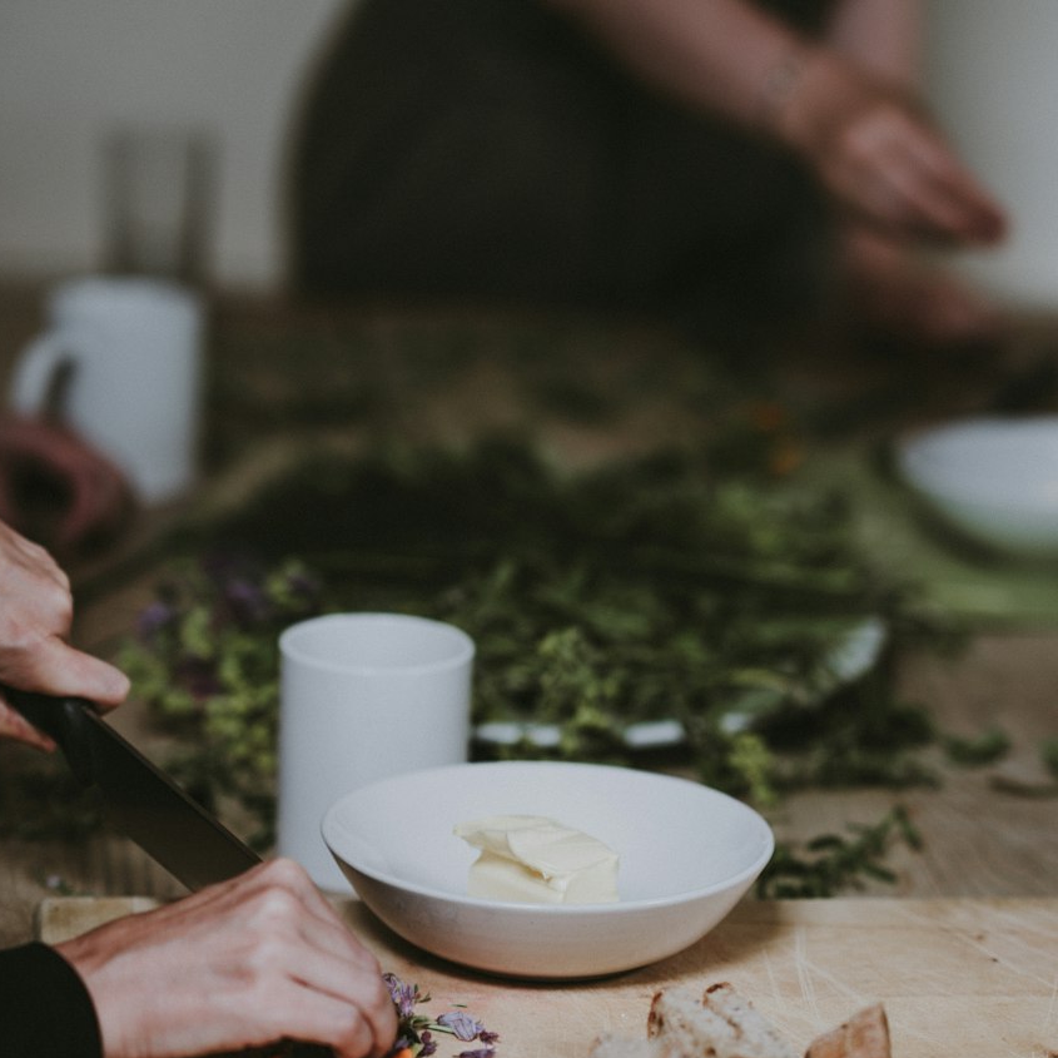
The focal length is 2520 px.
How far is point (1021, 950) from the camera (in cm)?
106.2
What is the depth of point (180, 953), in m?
0.917
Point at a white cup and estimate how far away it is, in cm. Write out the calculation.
Location: (362, 716)
Endpoints: (279, 850), (426, 620)
Size in pixels = sqrt((426 - 279)^2 + (850 - 620)^2) = 273 px
Actual size: about 12.0 cm
Distance = focal length * actual size / size in pixels = 2520 * 12.0 / 273 = 110.8 cm
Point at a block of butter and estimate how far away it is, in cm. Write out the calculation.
Location: (539, 862)
Endpoints: (455, 833), (617, 878)
Size in pixels = sqrt((617 - 455)^2 + (878 - 833)^2) = 168 px
Actual size: about 6.6 cm
Distance = focal length * actual size / size in pixels = 2520 * 6.6 / 168 = 99.0 cm
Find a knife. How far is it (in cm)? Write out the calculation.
Location: (139, 793)
Endpoints: (10, 691), (236, 875)
Size in pixels = sqrt((236 - 10)^2 + (875 - 691)^2) = 291 px
Actual size: about 11.8 cm
Distance = focal length * actual size / size in pixels = 2520 * 11.8 / 291 = 102.2 cm
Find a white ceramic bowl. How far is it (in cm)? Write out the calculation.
Location: (547, 942)
Endpoints: (336, 858), (764, 865)
Size in pixels = sqrt((764 - 336)^2 + (865 - 858)^2) = 428 px
Actual size: about 17.8 cm
Distance = focal length * actual size / size in pixels = 2520 * 17.8 / 428 = 104.8 cm
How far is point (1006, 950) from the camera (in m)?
1.061
